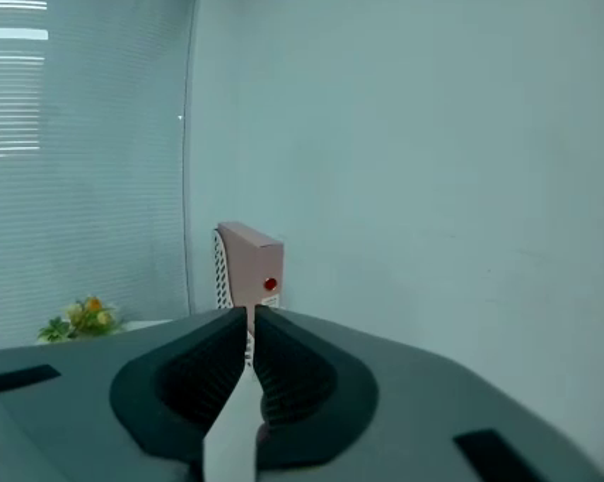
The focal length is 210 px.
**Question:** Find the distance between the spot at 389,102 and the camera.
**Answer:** Close to 21.7 inches.

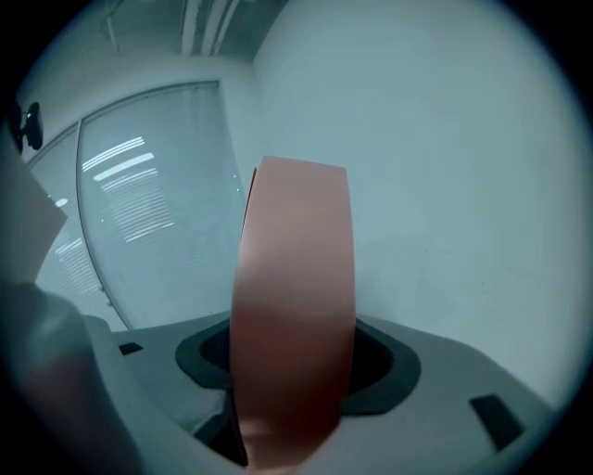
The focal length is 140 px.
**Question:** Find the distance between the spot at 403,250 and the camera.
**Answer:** Close to 16.3 inches.

